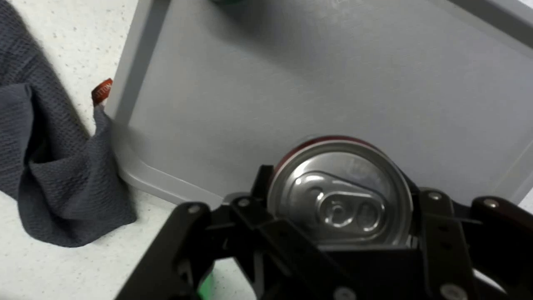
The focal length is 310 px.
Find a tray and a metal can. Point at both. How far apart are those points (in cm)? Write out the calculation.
Tray: at (250, 74), depth ≈ 28.8 cm
Metal can: at (339, 193), depth ≈ 12.7 cm
Offset across the image ≈ 10.1 cm
Depth offset = 28.8 − 12.7 = 16.1 cm
Total distance = √(offset across the image² + depth offset²) = √(10.1² + 16.1²) = 19.0 cm
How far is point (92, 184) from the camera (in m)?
0.279
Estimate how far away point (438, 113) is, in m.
0.300
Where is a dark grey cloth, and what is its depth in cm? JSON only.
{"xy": [65, 188], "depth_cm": 28.8}
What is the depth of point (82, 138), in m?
0.296
